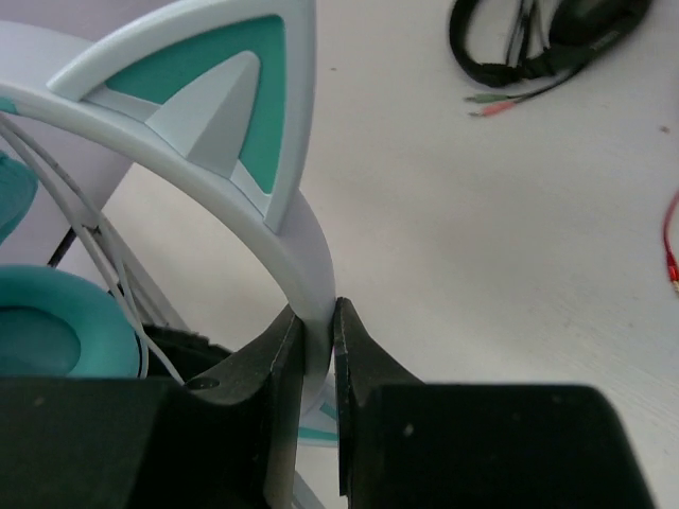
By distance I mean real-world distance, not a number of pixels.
Measured point to point, the spot at <240, 370> and the spot at <541, 81> are 47.2 cm apart.
The range from the camera to the spot at <515, 311> is 38.5 cm.
The distance of the spot at <566, 39> from the spot at <450, 207> is about 18.7 cm.
Of the spot at <71, 51> and the spot at <450, 207>, the lower depth value goes to the spot at <71, 51>.
